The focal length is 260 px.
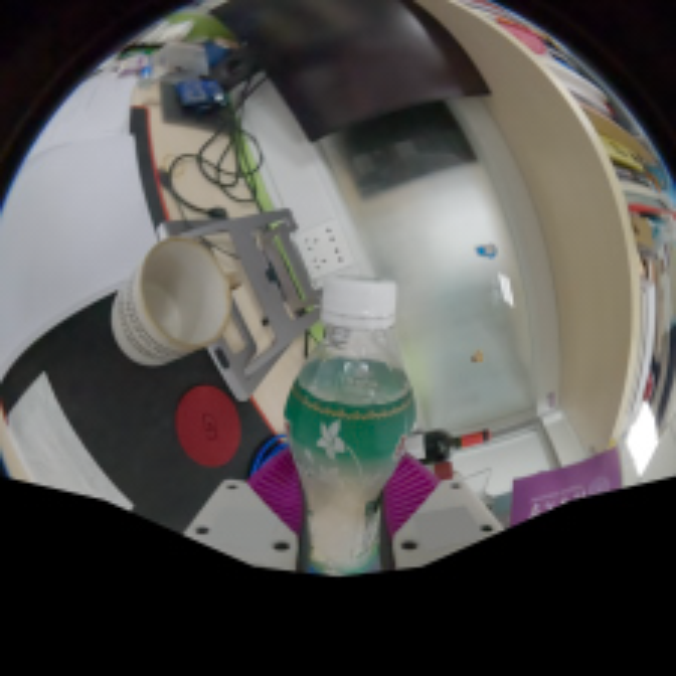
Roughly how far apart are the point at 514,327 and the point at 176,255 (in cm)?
51.9

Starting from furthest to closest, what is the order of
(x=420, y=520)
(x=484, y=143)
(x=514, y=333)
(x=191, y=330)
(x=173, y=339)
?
(x=514, y=333) > (x=484, y=143) > (x=191, y=330) > (x=173, y=339) > (x=420, y=520)

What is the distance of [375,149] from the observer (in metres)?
0.37

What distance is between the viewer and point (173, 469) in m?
0.18

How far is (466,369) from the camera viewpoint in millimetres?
474

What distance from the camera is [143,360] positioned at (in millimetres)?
173

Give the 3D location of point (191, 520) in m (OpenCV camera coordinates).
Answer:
(-0.140, 0.175, 0.173)

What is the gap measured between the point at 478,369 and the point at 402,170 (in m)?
0.39

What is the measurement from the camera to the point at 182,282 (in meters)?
0.21

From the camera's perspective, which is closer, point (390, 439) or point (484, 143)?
point (390, 439)

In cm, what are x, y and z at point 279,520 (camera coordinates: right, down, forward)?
(-2.1, 6.4, 7.4)

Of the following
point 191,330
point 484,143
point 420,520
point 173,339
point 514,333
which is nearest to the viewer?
point 420,520

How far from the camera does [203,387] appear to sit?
246mm

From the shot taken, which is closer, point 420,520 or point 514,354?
point 420,520

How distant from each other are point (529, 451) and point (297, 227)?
23.97 inches

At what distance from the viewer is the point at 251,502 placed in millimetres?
82

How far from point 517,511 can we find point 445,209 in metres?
0.47

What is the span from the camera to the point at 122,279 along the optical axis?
177 millimetres

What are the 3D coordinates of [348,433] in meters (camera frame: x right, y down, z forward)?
(0.003, 0.033, 0.086)

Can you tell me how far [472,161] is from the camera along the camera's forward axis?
0.33 metres

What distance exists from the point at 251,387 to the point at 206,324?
4.89 inches

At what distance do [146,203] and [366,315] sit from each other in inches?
11.57

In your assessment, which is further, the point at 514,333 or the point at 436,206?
the point at 514,333
